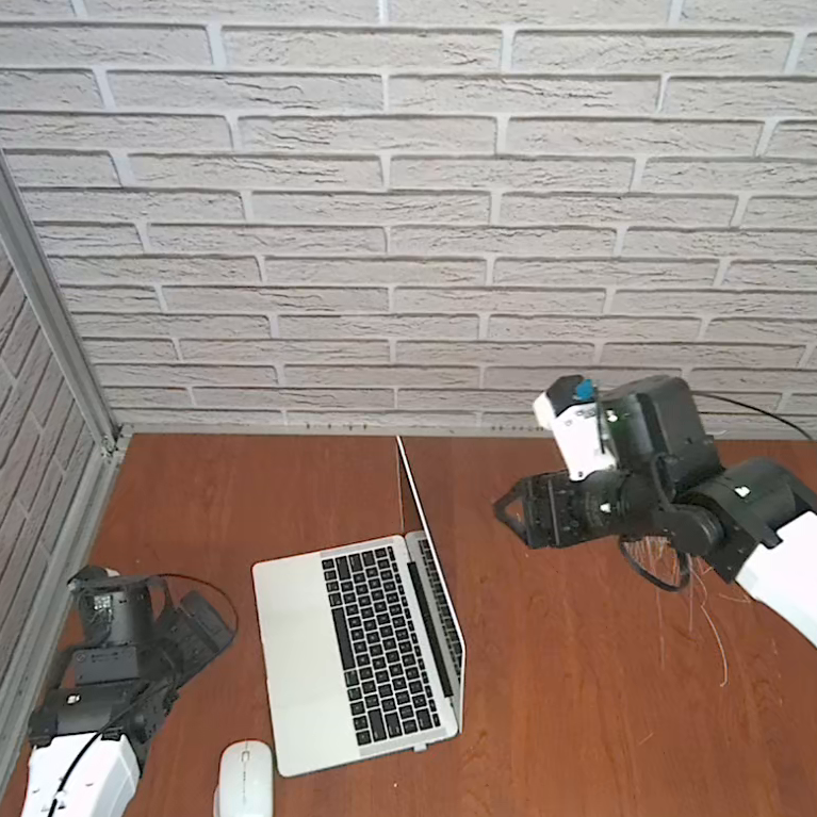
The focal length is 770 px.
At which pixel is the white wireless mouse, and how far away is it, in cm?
(244, 798), 84.2 cm
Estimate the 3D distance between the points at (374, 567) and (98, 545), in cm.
40.2
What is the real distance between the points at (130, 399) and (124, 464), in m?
0.11
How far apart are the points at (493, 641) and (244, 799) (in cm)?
35.7
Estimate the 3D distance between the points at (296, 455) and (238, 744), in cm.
47.5
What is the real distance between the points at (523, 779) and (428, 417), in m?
0.60
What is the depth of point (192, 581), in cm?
70.7
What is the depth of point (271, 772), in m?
0.87
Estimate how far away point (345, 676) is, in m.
0.96
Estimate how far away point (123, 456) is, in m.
1.21
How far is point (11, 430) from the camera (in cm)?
100.1
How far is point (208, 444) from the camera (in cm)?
122.8
